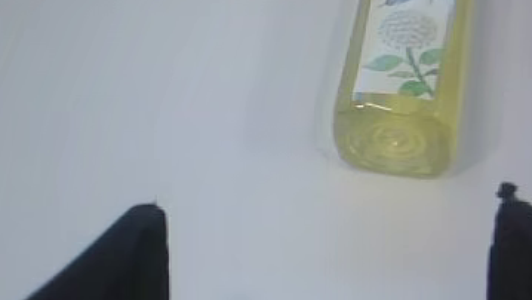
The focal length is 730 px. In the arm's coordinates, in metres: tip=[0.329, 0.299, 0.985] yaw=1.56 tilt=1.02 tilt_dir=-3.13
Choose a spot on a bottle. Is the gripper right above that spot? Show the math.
Bottle: pixel (397, 109)
Where the gripper would land: below the picture
Gap right in the picture ≈ 0.028 m
Gap up in the picture ≈ 0.140 m
Picture right, in the arm's axes = (cos(yaw), sin(yaw)) = (cos(1.56), sin(1.56)) = (0.011, 1.000)
Picture up, in the arm's axes = (-sin(yaw), cos(yaw)) = (-1.000, 0.011)
Move = gap right * picture right + gap up * picture up = 0.028 * (0.011, 1.000) + 0.140 * (-1.000, 0.011) = (-0.140, 0.030) m
Target = tip + move = (0.329, 0.299) + (-0.140, 0.030) = (0.189, 0.329) m
Distance to move = sqrt((-0.140)^2 + 0.030^2) = 0.143 m
Lined up (within 0.02 m)? 0.143 >= 0.02, so no
